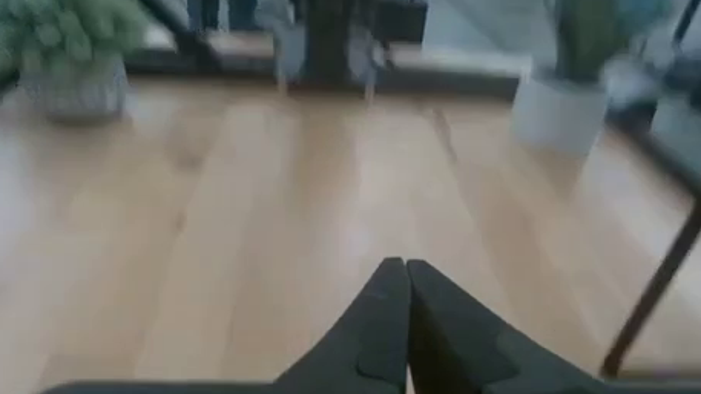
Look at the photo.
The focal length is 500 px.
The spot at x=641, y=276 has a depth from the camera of 382 mm.
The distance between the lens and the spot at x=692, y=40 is 3746 mm.
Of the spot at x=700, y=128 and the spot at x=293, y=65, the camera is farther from the spot at x=700, y=128.
